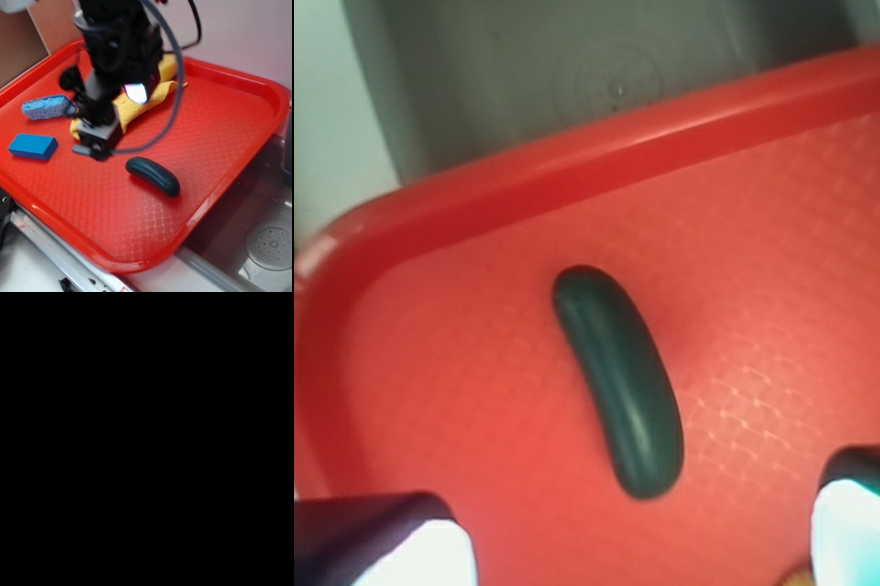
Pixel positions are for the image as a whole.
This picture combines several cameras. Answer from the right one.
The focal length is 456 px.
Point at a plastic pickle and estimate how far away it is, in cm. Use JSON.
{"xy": [618, 378], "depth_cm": 14.3}
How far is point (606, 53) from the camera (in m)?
0.16
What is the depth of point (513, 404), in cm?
16.3
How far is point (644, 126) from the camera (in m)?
0.14
